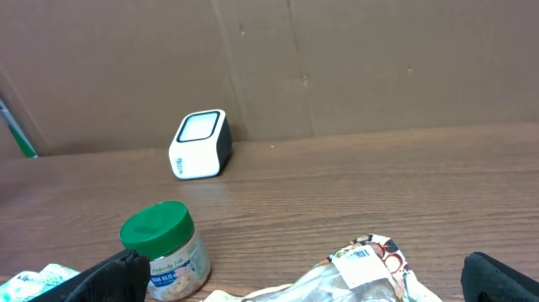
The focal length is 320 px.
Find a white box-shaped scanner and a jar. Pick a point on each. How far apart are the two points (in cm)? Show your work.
White box-shaped scanner: at (199, 151), depth ≈ 54.9 cm
Jar: at (158, 231), depth ≈ 29.9 cm
Difference in the image plane ≈ 8.9 cm
Depth difference = 54.9 − 29.9 = 25.0 cm
Straight-line distance = √(difference in the image plane² + depth difference²) = √(8.9² + 25.0²) = 26.5 cm
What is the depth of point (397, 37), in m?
0.543
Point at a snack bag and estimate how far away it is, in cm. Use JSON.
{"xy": [360, 290], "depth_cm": 26.2}
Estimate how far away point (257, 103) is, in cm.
65.6
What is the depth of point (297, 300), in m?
0.274
